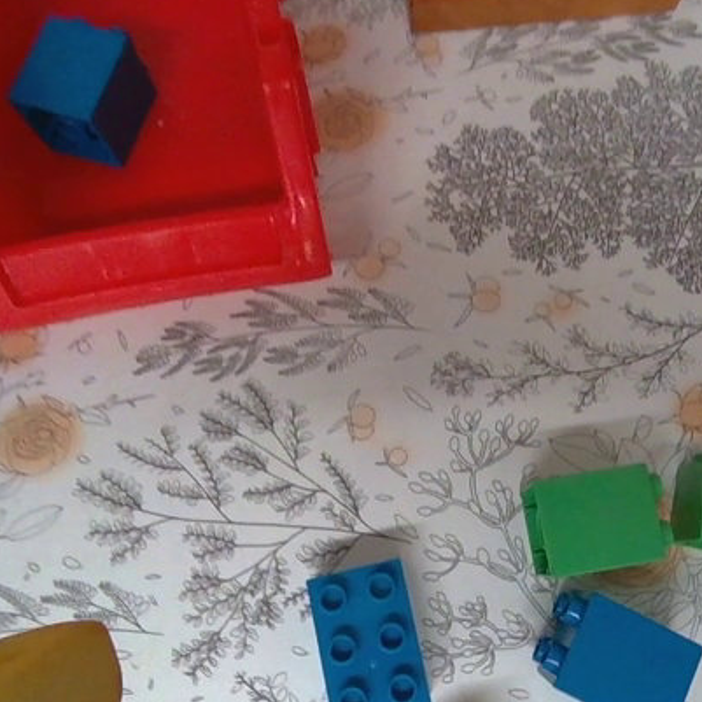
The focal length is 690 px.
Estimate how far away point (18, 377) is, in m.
0.256
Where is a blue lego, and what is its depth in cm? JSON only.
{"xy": [83, 90], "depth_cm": 24.7}
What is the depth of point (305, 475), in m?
0.251
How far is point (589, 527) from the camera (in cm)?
21.9
